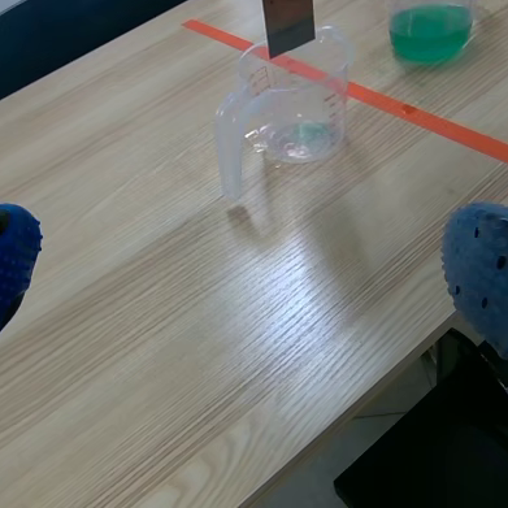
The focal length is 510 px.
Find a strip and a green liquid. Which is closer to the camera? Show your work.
Strip: at (481, 143), depth: about 40.8 cm
Green liquid: at (426, 33), depth: about 48.3 cm
Compare the depths: 40.8 < 48.3
Closer: strip
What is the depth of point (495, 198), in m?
0.367
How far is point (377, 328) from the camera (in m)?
0.319
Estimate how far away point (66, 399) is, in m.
0.338
